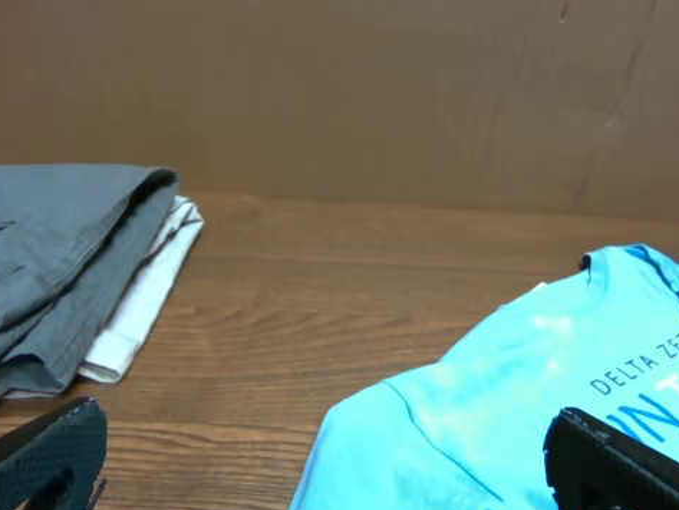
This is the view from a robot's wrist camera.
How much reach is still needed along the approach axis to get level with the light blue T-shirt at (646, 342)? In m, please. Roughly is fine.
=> roughly 0.26 meters
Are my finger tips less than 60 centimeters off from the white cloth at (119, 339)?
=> yes
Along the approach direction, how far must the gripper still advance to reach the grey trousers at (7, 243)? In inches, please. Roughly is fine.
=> roughly 9 inches
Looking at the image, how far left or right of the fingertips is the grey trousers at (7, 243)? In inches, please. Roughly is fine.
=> 9 inches to the left
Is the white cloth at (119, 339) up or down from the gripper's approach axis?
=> down
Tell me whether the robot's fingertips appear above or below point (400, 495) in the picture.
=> above
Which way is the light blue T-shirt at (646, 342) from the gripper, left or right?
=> right
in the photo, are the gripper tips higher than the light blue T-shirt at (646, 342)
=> no
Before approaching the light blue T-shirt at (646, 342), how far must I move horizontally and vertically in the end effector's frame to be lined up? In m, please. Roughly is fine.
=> 0.28 meters to the right / 0.17 meters down
